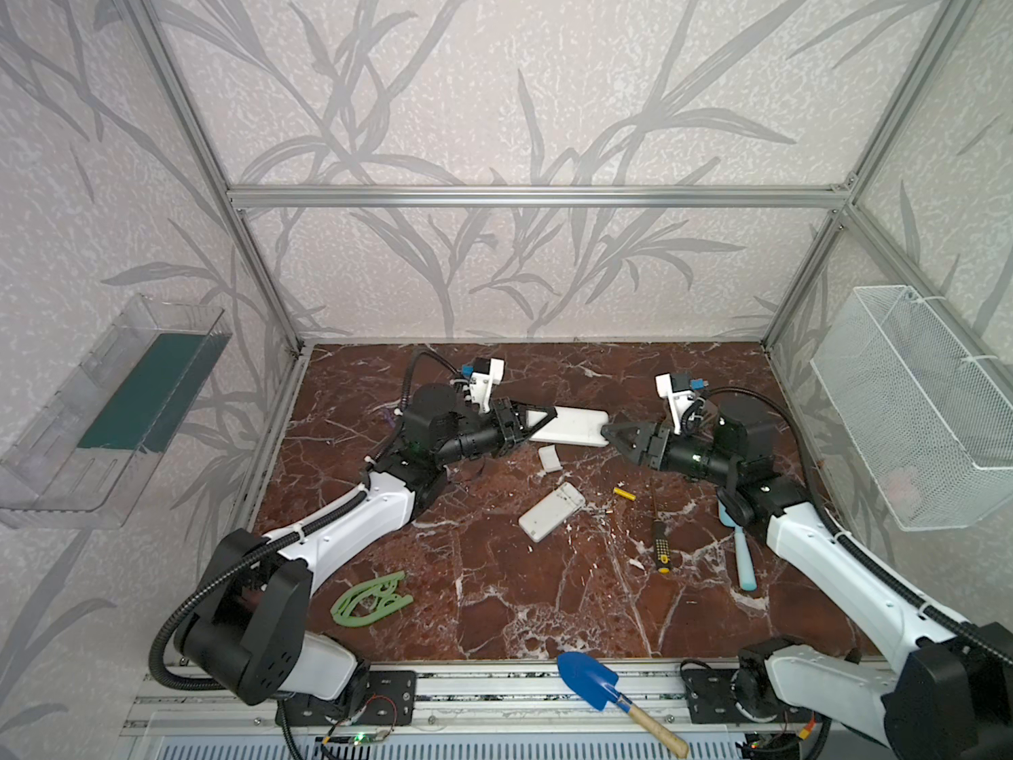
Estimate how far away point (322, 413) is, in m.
1.12
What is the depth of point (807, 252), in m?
1.10
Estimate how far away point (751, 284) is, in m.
1.18
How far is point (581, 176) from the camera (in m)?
0.97
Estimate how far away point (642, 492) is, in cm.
98.7
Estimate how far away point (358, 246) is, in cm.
108.2
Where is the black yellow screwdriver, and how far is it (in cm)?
(661, 529), 93.7 cm
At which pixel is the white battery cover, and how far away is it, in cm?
(549, 457), 103.7 cm
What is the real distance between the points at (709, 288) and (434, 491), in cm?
86.2
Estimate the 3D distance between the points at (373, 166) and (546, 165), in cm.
32.9
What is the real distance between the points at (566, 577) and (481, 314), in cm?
65.0
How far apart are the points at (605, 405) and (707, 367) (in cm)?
28.6
